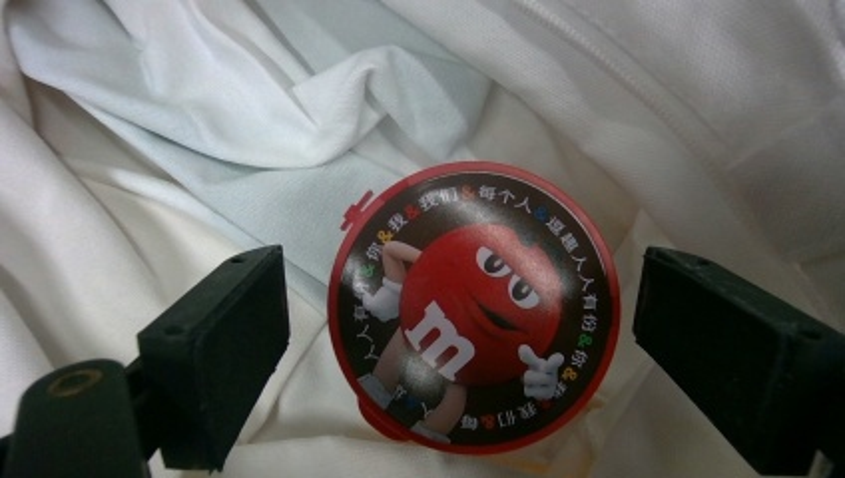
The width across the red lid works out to 6.2 centimetres.
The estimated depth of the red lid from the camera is 9.0 centimetres.
